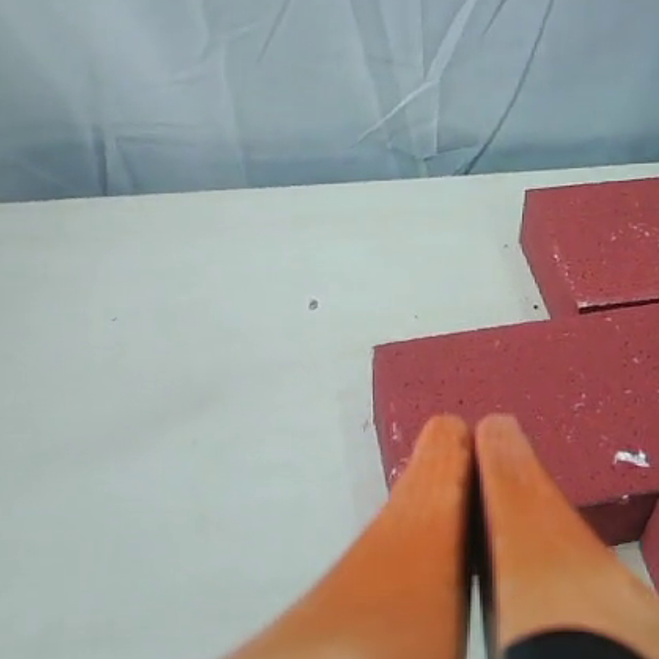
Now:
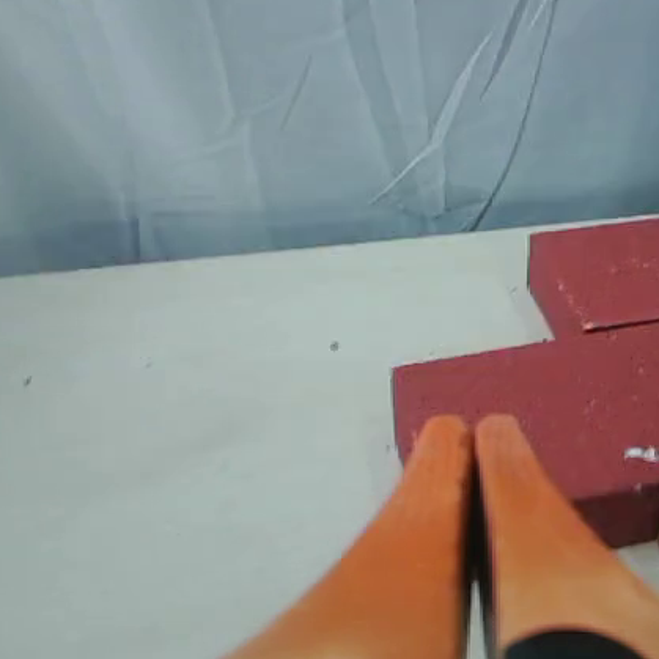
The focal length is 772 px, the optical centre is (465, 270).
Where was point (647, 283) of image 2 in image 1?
[647, 257]
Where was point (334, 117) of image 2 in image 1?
[319, 46]
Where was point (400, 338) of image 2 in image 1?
[383, 298]
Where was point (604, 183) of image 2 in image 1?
[608, 128]
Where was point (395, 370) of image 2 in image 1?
[377, 348]
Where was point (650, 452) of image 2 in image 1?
[640, 456]
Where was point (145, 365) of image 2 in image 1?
[111, 317]
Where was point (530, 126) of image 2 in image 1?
[534, 65]
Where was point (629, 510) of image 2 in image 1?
[614, 516]
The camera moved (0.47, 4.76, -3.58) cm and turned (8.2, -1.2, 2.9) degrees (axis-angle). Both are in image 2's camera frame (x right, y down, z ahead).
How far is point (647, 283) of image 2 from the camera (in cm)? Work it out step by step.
Same point in image 1: (647, 257)
Lens distortion: small
Without the rotation = (647, 257) rotated by (-8.2, 1.2, -2.9) degrees = (667, 358)
Shift in y = 358 - 283 = 75 px
Pixels from centre = 358 - 270 = 88 px
Depth = (focal length * move down - pixels from centre * move ahead) / shift = (772 * 4.76 - 88 * (-3.58)) / 75 = (3674.72 - (-315.04)) / 75 = 3989.76 / 75 = 53.2 cm
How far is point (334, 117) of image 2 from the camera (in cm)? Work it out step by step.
Same point in image 1: (319, 46)
Lens distortion: small
Without the rotation = (319, 46) rotated by (-8.2, 1.2, -2.9) degrees = (332, 169)
Shift in y = 169 - 117 = 52 px
Pixels from centre = 169 - 270 = -101 px
Depth = (focal length * move down - pixels from centre * move ahead) / shift = (772 * 4.76 - (-101) * (-3.58)) / 52 = (3674.72 - 361.58) / 52 = 3313.14 / 52 = 63.7 cm
